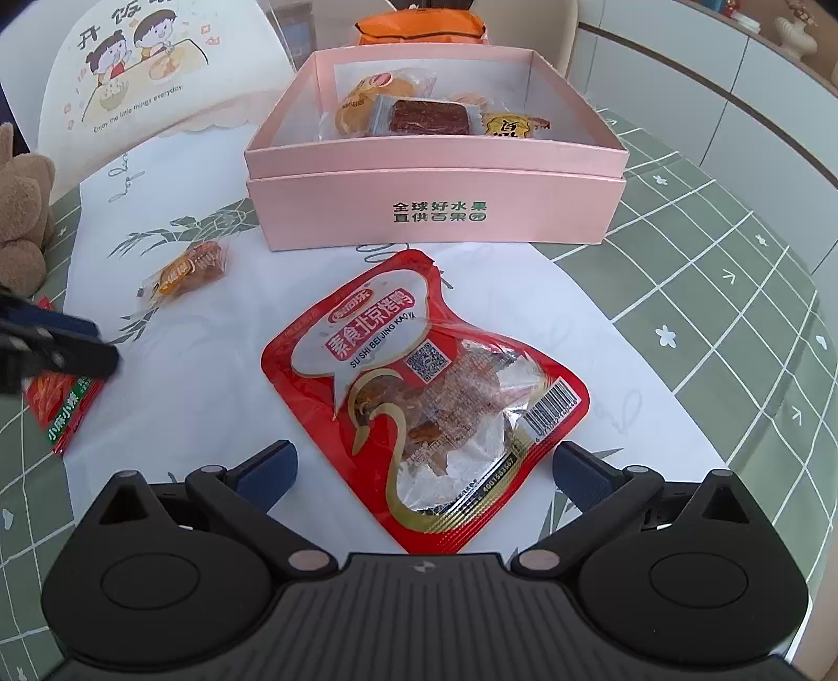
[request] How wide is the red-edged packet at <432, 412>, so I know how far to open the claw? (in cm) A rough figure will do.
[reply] 8
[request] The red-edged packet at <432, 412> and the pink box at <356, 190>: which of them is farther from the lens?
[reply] pink box
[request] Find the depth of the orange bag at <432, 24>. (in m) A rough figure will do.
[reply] 0.32
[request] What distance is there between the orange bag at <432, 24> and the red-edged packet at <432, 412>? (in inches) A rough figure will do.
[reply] 16
